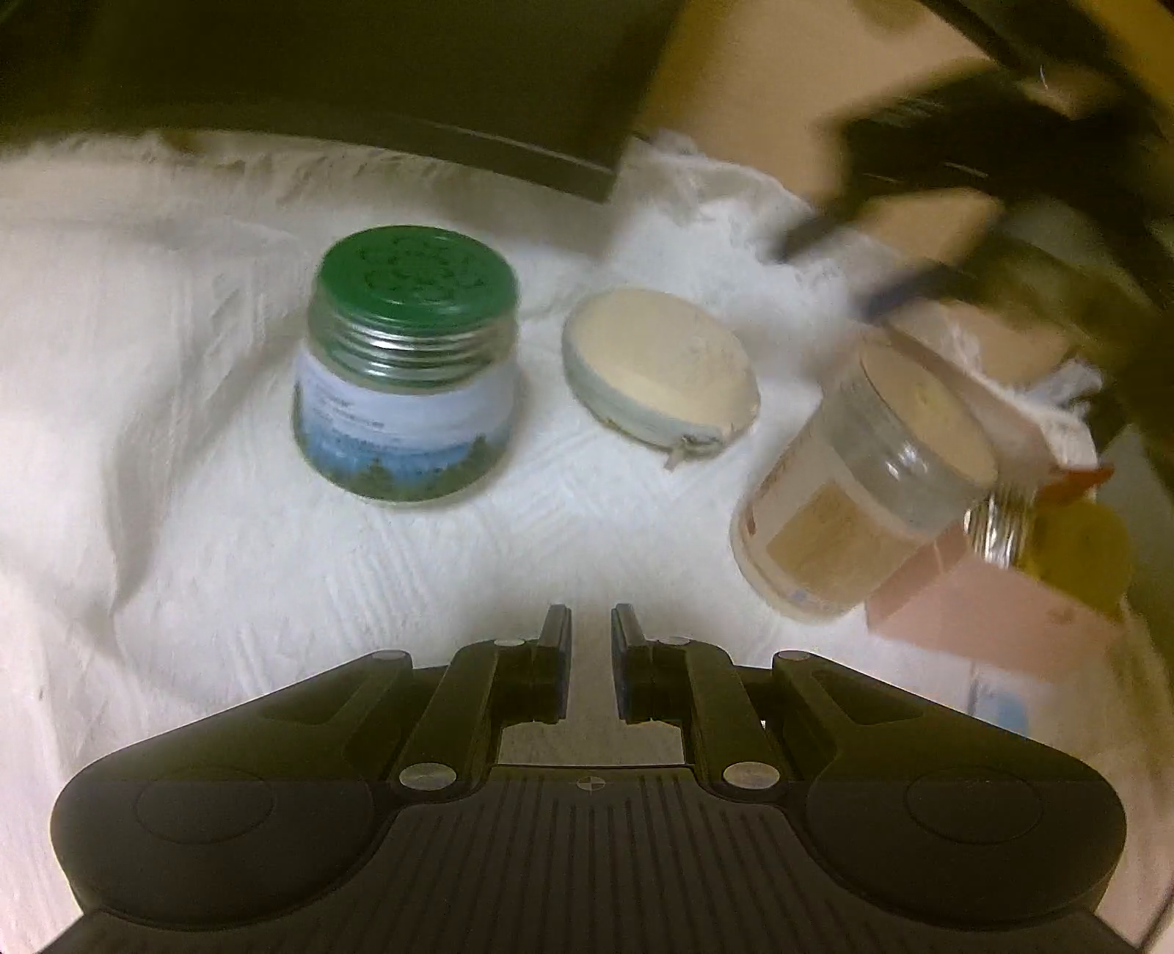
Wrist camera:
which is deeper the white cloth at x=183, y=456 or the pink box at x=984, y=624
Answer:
The pink box
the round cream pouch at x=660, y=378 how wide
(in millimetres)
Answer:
99 mm
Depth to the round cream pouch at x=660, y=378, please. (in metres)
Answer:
0.237 m
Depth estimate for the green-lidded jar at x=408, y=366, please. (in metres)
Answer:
0.142 m
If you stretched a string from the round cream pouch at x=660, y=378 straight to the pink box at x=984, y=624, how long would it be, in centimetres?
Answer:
19.6 cm
